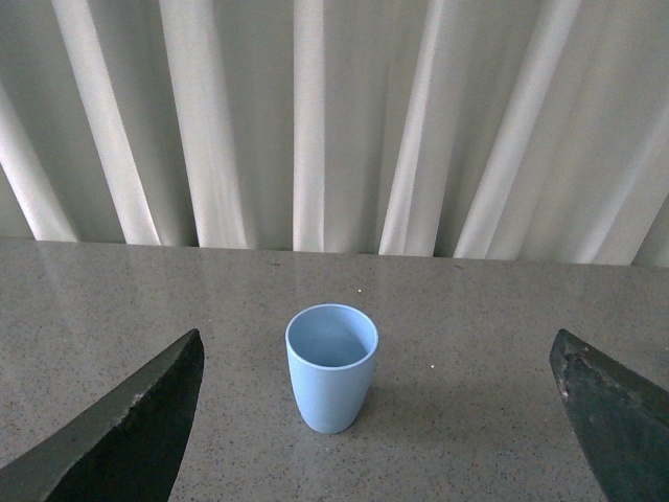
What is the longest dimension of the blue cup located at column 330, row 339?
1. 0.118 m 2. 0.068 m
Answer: 1
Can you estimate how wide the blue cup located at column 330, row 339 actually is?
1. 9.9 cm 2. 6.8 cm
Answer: 2
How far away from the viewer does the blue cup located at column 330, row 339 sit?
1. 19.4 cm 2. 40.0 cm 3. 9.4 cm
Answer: 2
